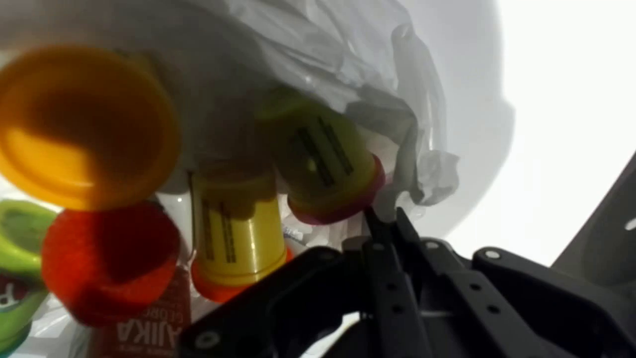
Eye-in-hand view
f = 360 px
The z-distance from the camera to point <113, 177> is 11.7 cm.
The z-distance from the camera to point <471, 40> is 19.4 cm.
Of point <412, 67> and point <160, 156>, the lower depth value goes to point <160, 156>.
